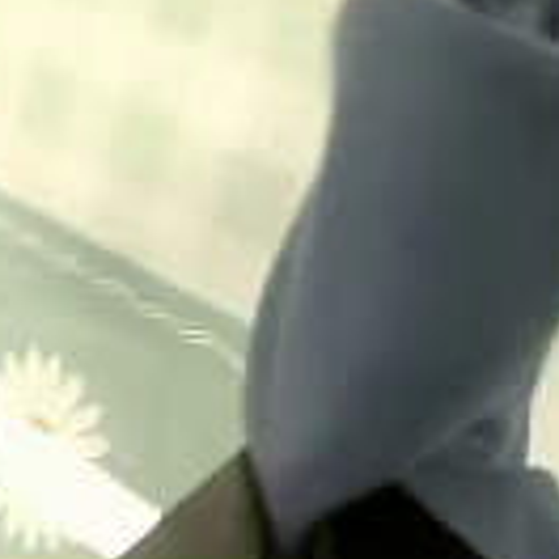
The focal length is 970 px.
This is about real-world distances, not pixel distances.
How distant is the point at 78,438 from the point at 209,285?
0.142 meters

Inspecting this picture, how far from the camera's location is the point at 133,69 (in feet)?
1.737

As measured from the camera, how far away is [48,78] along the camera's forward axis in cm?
57.0

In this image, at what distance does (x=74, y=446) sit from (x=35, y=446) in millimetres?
35

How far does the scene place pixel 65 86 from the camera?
56.2cm

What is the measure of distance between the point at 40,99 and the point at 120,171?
7.8cm

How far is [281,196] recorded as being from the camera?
1.570 ft

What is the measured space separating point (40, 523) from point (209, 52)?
311 mm

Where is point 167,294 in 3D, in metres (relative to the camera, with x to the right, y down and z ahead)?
(-0.061, 0.008, 0.531)

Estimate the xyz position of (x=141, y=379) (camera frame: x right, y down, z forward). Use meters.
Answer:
(-0.078, 0.056, 0.548)

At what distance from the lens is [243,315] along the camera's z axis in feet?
1.642

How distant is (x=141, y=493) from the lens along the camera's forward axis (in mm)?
555

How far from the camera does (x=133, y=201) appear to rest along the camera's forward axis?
1.770 feet

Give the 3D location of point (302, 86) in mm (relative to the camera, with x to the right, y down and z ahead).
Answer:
(11, -93, 464)

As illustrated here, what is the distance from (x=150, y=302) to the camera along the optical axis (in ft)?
1.769

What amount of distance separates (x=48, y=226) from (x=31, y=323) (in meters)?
0.063

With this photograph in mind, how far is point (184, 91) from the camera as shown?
50.9cm
